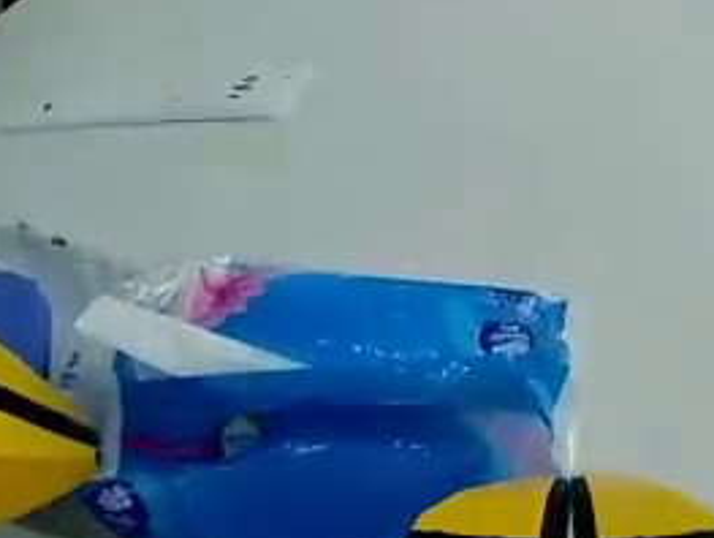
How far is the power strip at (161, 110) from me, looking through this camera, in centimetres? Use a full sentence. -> From the viewpoint of this photo, the power strip at (161, 110) is 36.5cm away.
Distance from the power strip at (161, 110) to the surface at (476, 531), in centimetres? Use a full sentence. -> The estimated distance from the power strip at (161, 110) to the surface at (476, 531) is 34.8cm.
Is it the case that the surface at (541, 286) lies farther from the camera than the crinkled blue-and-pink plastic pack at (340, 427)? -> yes
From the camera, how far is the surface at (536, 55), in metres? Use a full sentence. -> The z-distance from the camera to the surface at (536, 55) is 0.323m.
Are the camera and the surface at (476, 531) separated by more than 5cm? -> yes
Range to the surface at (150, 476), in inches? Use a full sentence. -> Relative to the camera, the surface at (150, 476) sits at a depth of 5.9in.
